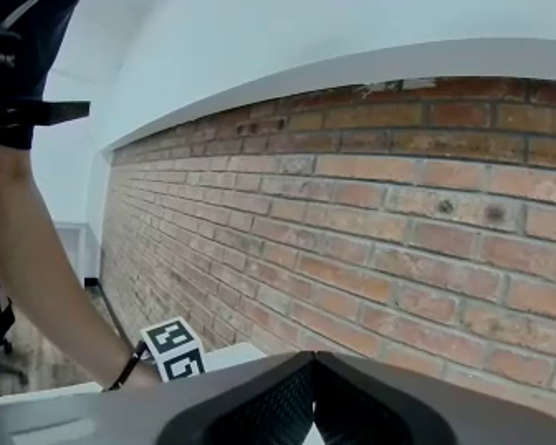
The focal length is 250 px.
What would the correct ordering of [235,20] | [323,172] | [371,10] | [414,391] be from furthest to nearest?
[235,20] → [323,172] → [371,10] → [414,391]

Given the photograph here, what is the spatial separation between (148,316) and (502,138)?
158.3cm

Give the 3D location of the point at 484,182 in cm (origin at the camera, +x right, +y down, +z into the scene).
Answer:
(32.4, -6.9, 31.2)

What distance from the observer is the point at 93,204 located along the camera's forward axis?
223.1 centimetres

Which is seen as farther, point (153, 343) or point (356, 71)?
point (356, 71)

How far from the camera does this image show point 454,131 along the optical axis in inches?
13.72

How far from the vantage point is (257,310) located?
65.0 cm

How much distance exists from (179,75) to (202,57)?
0.17 m

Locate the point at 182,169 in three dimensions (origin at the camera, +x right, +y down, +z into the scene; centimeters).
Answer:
(-40.2, -22.2, 103.2)

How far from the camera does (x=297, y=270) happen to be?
22.22 inches

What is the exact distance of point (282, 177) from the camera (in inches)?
24.51

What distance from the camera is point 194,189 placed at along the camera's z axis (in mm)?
941

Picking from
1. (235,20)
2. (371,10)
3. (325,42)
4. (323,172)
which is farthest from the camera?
(235,20)

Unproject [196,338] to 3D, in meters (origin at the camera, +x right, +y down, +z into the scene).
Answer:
(-0.116, 0.157, 0.320)

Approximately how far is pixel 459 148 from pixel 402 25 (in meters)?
0.22

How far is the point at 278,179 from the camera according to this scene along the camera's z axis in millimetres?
630

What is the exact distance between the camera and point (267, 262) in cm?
63.5

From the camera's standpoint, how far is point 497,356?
0.876 feet

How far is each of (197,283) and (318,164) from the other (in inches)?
24.15

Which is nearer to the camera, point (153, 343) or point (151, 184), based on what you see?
point (153, 343)

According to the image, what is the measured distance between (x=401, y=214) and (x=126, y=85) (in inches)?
78.02

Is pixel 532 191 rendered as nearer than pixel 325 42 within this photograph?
Yes

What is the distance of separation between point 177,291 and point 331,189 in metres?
0.80
